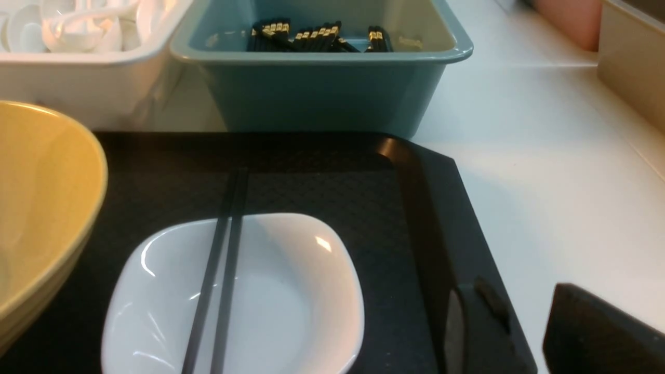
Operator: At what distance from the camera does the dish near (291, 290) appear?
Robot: 28cm
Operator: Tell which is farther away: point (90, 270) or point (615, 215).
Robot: point (615, 215)
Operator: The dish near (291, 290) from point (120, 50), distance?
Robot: 29cm
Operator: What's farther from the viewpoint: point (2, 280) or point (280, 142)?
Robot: point (280, 142)
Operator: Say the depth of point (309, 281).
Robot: 27cm
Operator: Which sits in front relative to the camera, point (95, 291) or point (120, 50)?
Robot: point (95, 291)
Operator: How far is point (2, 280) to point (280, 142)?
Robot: 21cm
